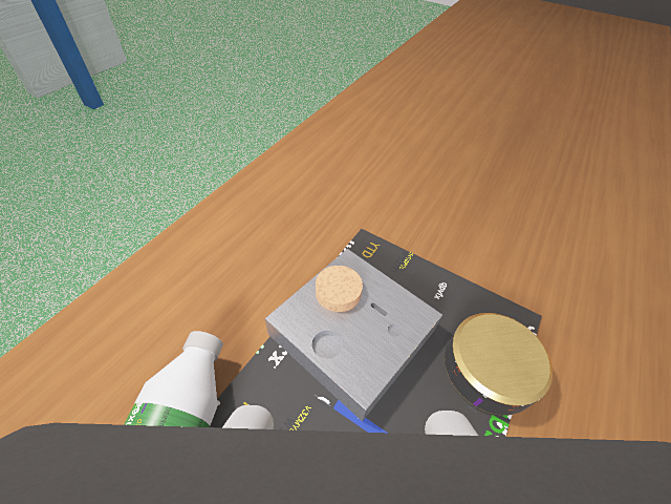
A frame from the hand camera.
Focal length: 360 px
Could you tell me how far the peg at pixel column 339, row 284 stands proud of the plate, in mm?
13 mm
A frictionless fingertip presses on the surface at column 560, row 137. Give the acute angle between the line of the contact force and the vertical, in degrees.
0 deg
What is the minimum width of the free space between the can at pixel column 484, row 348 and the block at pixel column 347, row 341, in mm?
17 mm
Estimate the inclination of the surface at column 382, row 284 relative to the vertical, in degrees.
90 deg
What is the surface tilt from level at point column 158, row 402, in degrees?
3 deg
